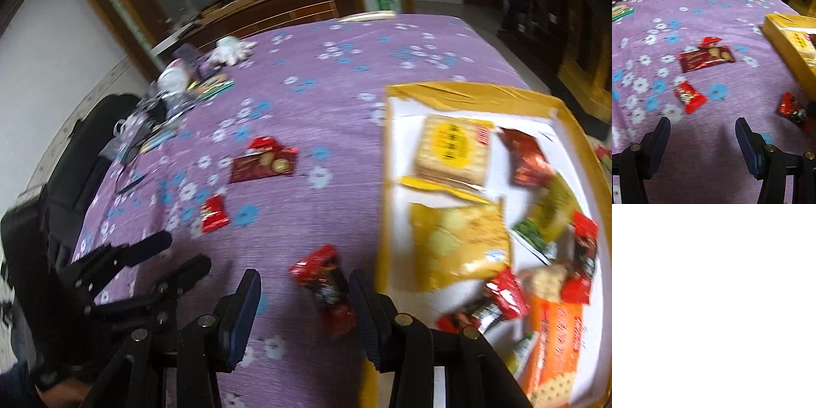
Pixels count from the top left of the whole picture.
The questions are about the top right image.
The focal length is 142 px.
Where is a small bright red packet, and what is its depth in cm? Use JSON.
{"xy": [690, 95], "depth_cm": 17.1}
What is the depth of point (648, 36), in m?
0.231
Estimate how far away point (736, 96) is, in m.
0.182
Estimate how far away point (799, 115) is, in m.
0.149
